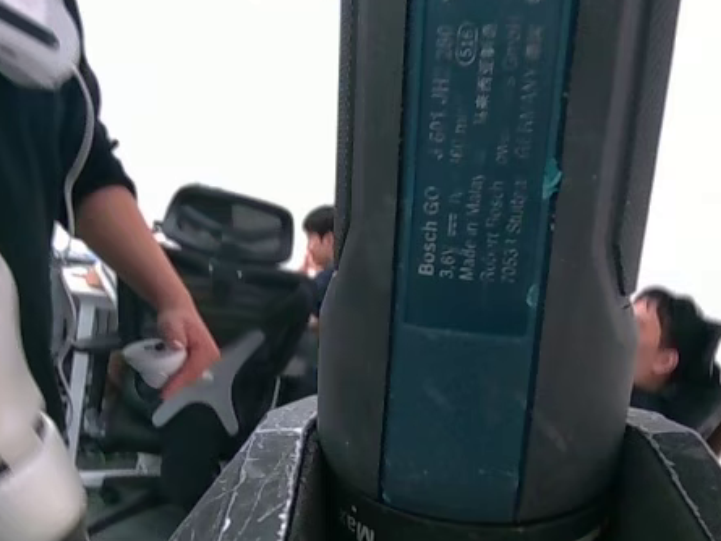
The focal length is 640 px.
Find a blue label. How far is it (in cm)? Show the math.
Location: (490, 20)
Edges: (398, 233), (550, 242)
Size in pixels = sqrt((550 - 398)^2 + (242 - 233)^2) = 152 px
Actual size: about 1.5 cm
Distance from the camera = focal length * actual size / size in pixels = 640 * 1.5 / 152 = 6.3 cm
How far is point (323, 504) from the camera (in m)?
0.078
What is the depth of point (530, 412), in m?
0.067
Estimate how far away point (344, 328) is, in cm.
7.1
